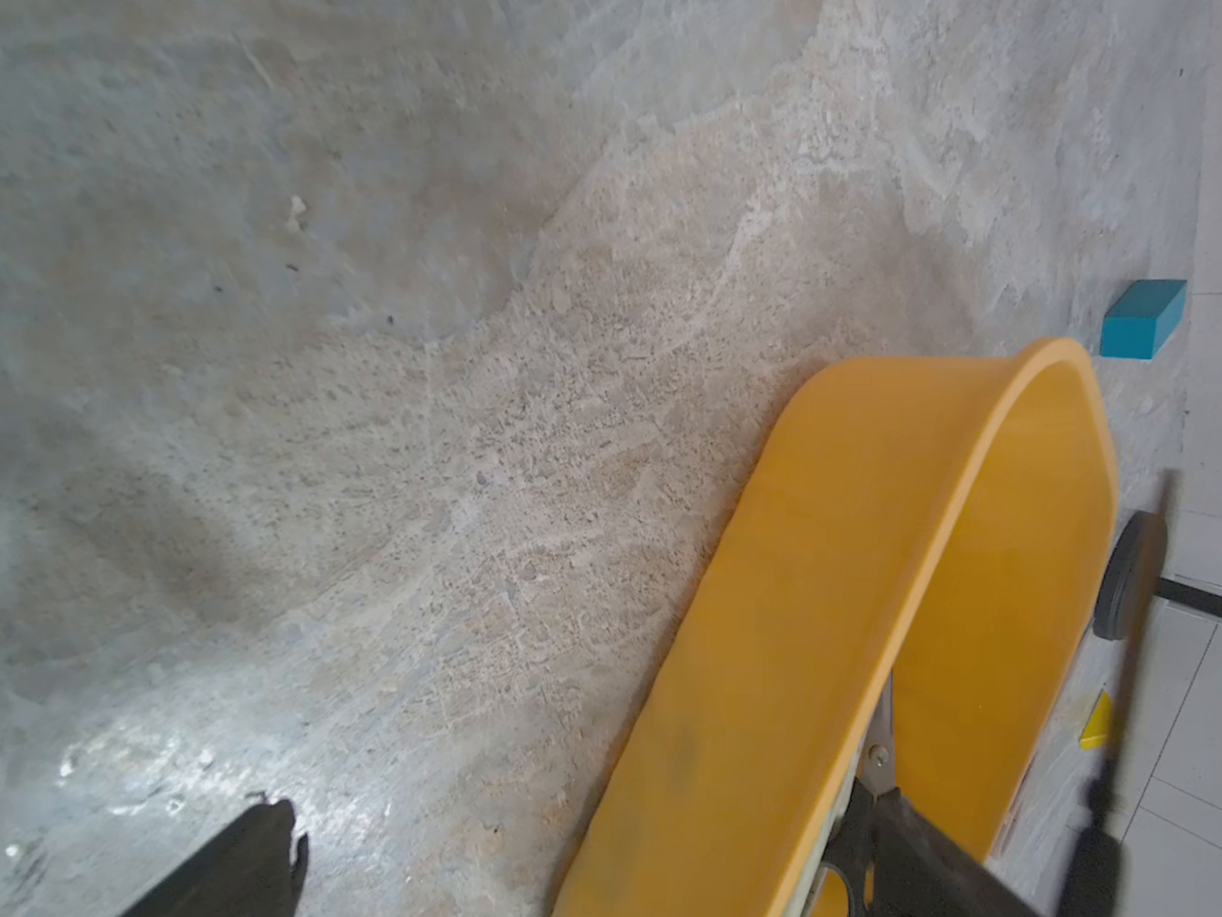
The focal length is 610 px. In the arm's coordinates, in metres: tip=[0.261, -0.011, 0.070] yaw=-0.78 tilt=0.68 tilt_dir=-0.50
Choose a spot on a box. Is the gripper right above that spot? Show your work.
Box: pixel (776, 615)
Where the gripper would land: (436, 652)
Error right in the image ≈ 0.078 m
Error up in the image ≈ -0.004 m
Image right, in the arm's axes = (cos(yaw), sin(yaw)) = (cos(-0.78), sin(-0.78)) = (0.711, -0.703)
Image up, in the arm's axes = (-sin(yaw), cos(yaw)) = (0.703, 0.711)
Move = error right * image right + error up * image up = 0.078 * (0.711, -0.703) + (-0.004) * (0.703, 0.711) = (0.053, -0.058) m
Goal = tip + move = (0.261, -0.011) + (0.053, -0.058) = (0.314, -0.069) m
Length of the move = sqrt(0.053^2 + (-0.058)^2) = 0.079 m
Lined up (within 0.02 m)? 0.079 >= 0.02, so no
